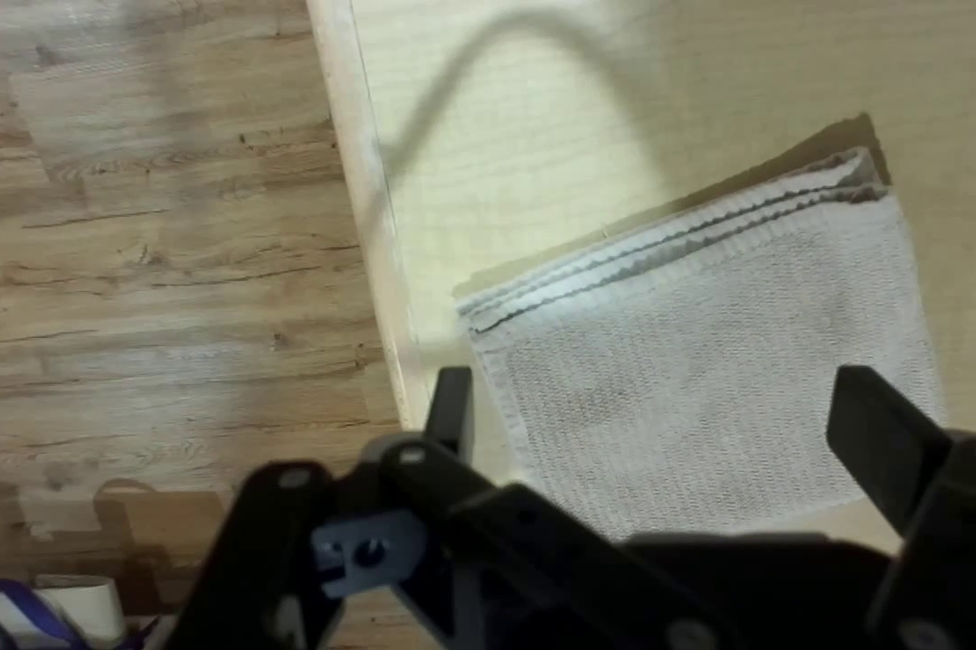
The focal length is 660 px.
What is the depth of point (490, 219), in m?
0.325
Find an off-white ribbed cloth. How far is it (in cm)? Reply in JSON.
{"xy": [666, 344], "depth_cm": 33.2}
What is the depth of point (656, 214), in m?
0.320
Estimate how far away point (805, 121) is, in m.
0.300
